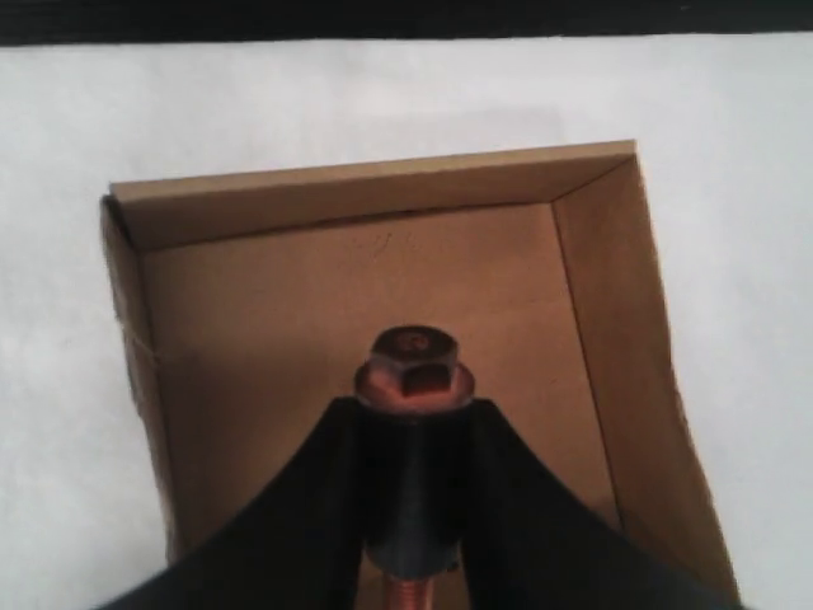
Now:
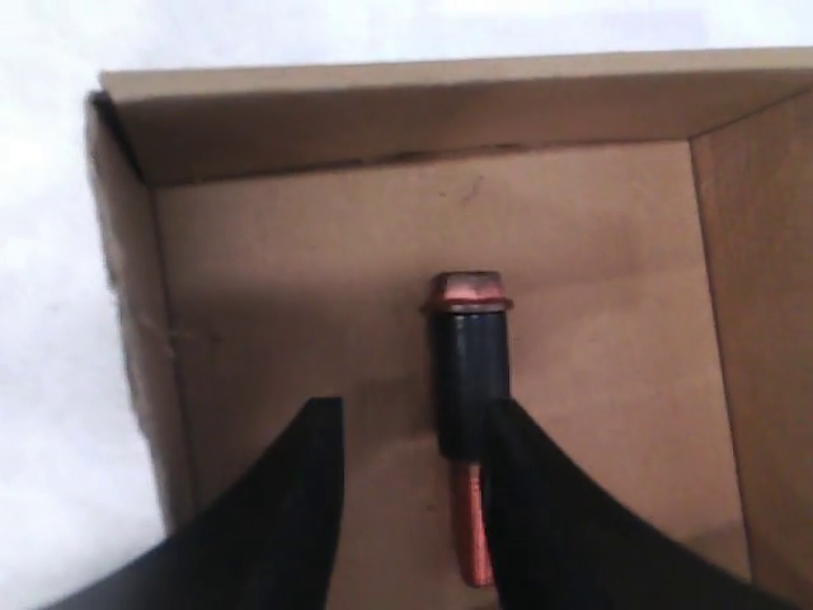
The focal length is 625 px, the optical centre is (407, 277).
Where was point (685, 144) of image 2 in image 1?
[548, 205]
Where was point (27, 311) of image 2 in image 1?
[48, 345]
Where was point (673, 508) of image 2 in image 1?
hidden
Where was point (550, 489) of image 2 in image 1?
on the gripper
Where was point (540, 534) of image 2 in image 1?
on the gripper
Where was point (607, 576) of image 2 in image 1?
on the gripper
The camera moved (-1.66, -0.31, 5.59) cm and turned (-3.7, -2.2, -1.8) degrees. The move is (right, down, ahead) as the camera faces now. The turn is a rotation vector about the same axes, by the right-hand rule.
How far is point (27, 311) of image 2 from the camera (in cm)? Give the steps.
Match in image 1: (48, 345)
Lens distortion: small
Corrected for the turn = (48, 345) rotated by (3.7, 2.2, 1.8) degrees = (79, 293)
Shift in x = 79 - 27 = 52 px
Pixels from centre = 79 - 407 = -328 px
Depth = (focal length · move right - pixels from centre · move ahead) / shift = (625 · (-1.66) - (-328) · 5.59) / 52 = (-1037.5 - (-1833.52)) / 52 = 796.02 / 52 = 15.3 cm
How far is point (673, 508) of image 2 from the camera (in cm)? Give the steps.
Match in image 1: hidden, so can't triangulate
Estimated depth ≈ 18.3 cm
